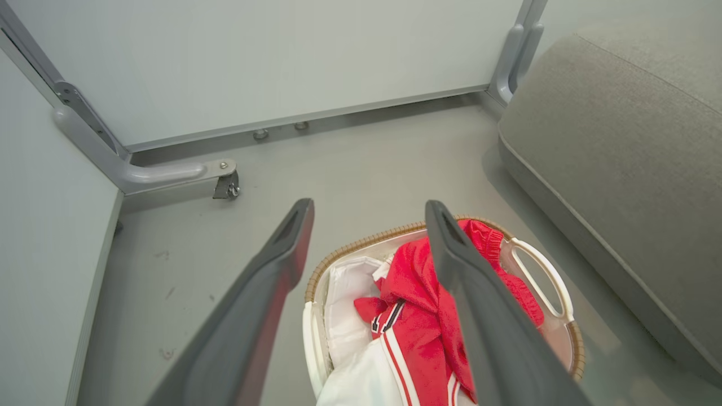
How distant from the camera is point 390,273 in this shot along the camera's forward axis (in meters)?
0.355

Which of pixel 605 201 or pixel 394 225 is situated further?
pixel 394 225

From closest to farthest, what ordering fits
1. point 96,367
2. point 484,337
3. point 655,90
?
point 484,337 < point 655,90 < point 96,367

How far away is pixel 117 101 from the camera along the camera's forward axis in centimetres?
51.7

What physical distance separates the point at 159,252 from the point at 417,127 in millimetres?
689

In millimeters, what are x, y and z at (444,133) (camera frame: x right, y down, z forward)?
(233, -166, 774)

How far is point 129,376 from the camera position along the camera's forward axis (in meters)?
0.392

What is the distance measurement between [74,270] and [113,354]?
15.6 centimetres

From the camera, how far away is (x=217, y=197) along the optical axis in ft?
1.813

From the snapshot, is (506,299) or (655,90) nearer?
(506,299)

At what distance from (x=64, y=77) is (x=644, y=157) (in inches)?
36.53

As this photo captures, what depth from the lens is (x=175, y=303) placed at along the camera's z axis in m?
0.465

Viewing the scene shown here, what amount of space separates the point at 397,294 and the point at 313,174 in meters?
0.406

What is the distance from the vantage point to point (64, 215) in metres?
0.366

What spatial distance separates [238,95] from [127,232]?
1.218 feet

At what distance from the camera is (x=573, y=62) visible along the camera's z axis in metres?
0.422

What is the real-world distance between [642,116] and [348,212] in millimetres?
492

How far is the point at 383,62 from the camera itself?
64.8cm

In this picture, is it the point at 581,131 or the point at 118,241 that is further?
the point at 118,241

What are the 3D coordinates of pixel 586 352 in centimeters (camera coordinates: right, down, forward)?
(36.5, 26.4, 42.7)

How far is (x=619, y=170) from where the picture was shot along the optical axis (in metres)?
0.379

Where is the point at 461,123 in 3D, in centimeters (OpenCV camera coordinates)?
(28.9, -20.1, 80.3)

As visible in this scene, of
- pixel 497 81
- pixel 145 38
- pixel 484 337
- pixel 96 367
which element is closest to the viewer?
pixel 484 337
